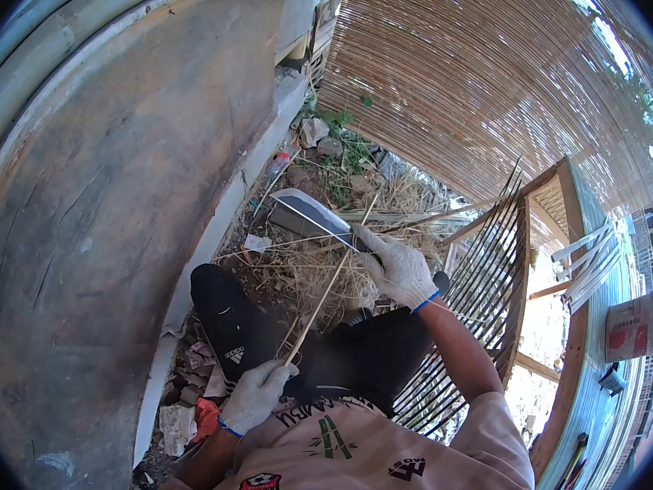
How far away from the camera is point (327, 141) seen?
117.6 cm

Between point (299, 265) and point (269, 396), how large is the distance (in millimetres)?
697

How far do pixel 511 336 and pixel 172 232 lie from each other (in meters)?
0.91

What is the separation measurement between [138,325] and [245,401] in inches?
14.01

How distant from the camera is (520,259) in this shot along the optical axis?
0.60m

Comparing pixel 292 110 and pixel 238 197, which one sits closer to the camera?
pixel 238 197

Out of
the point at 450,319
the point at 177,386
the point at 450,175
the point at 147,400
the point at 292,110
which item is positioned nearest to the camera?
the point at 450,319

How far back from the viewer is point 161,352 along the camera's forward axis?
59.6cm

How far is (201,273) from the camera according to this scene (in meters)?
0.53

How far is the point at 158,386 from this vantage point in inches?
23.66

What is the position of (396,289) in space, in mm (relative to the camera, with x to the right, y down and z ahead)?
(117, 74, 407)

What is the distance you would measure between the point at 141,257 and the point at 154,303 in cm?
15.9

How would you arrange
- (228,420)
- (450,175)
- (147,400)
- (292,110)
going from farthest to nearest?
(450,175) → (292,110) → (147,400) → (228,420)

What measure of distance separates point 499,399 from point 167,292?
0.78 metres

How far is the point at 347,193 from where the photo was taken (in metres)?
1.17

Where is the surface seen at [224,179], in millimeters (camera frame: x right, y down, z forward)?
(-324, -207, 735)

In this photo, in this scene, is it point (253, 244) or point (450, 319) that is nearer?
point (450, 319)

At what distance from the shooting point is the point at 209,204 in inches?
26.80

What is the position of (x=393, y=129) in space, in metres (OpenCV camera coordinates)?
(0.336, -0.580, 1.136)

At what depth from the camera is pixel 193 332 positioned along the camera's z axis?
29.87 inches

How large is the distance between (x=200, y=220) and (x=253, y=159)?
336 mm

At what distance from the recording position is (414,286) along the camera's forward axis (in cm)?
39.9
